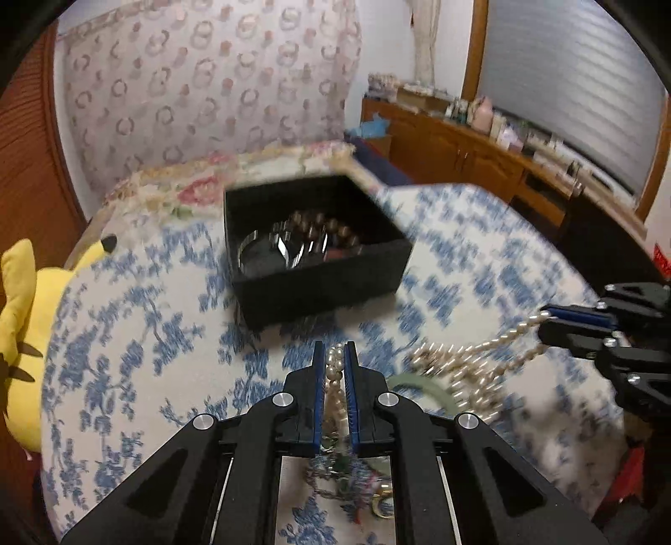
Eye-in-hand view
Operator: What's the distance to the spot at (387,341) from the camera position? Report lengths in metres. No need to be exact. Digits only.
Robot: 0.2
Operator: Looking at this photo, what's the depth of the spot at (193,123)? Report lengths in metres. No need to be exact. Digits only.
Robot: 1.4
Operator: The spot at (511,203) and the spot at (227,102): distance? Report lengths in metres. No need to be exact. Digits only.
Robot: 2.0
